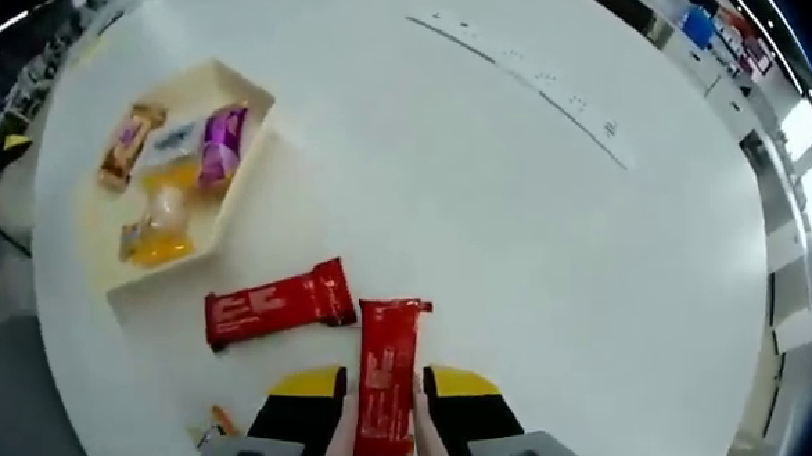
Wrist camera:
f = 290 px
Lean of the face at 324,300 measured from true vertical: 83 deg
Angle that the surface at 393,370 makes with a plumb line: 80 deg
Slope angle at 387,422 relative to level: 20 deg
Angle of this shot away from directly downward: 23 deg
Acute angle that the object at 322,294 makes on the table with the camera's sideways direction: 19 deg
